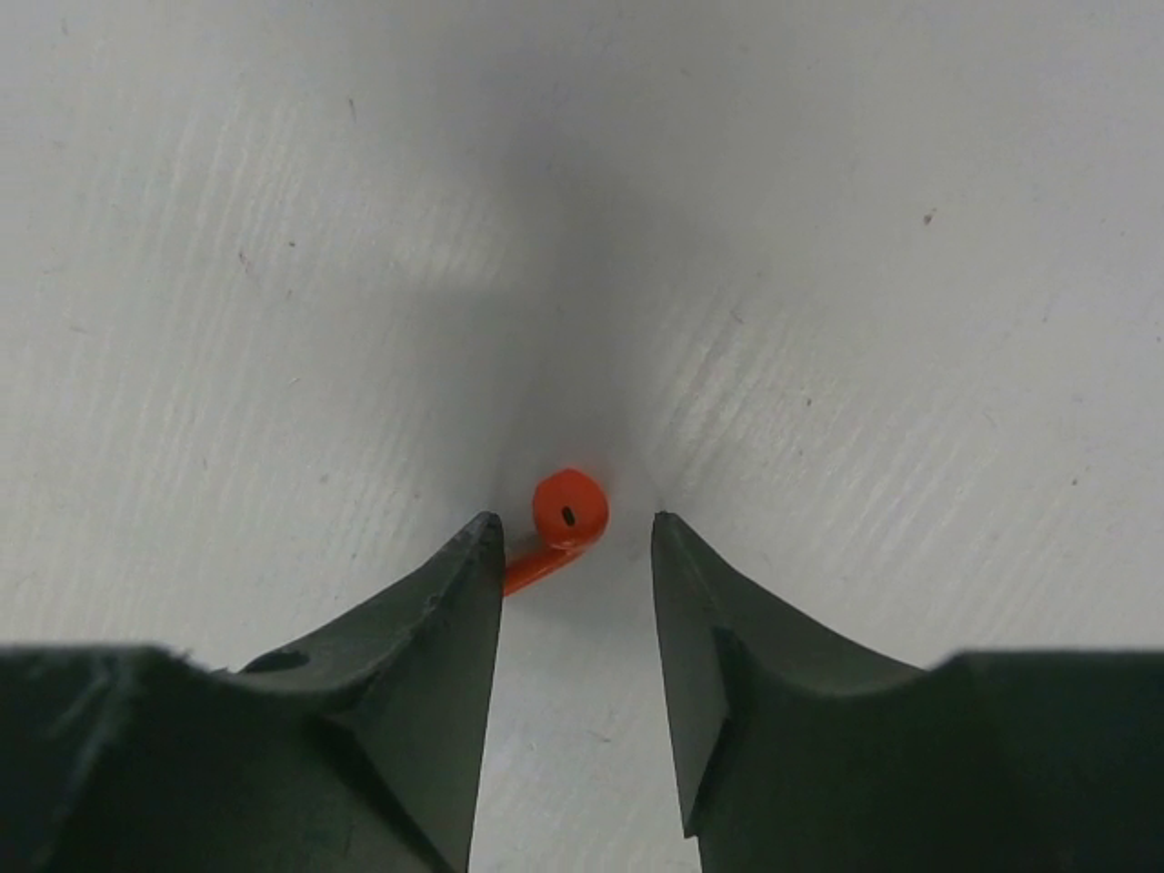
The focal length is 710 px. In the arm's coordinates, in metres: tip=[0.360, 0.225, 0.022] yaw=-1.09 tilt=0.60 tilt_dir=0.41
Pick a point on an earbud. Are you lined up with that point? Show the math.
Earbud: at (571, 510)
Spot straight below the gripper: (577, 523)
Offset right in the picture ≈ -0.002 m
Offset up in the picture ≈ 0.003 m
Picture right, in the arm's axes = (cos(yaw), sin(yaw)) = (cos(-1.09), sin(-1.09)) = (0.462, -0.887)
Picture up, in the arm's axes = (-sin(yaw), cos(yaw)) = (0.887, 0.462)
Move = offset right × picture right + offset up × picture up = -0.002 × (0.462, -0.887) + 0.003 × (0.887, 0.462) = (0.002, 0.003) m
Target = tip + move = (0.360, 0.225) + (0.002, 0.003) = (0.362, 0.228) m
Length of the move = √(0.002² + 0.003²) = 0.004 m
Lined up (within 0.02 m)? 0.004 < 0.02, so yes
